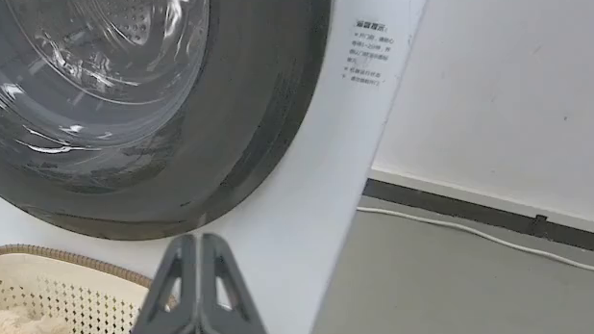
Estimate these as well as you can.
the door seen at (247, 72) camera depth: 37.9 cm
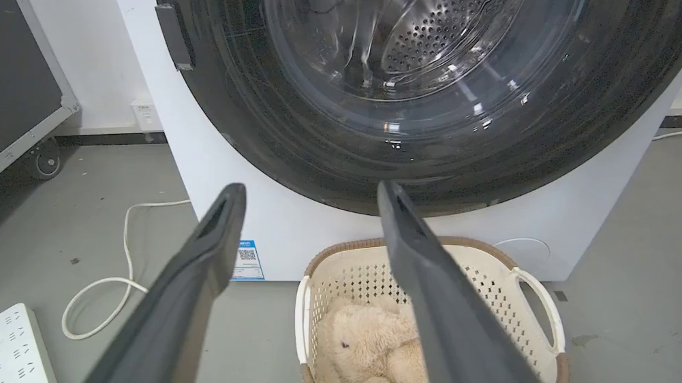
the door seen at (242, 107) camera depth: 35.4 cm
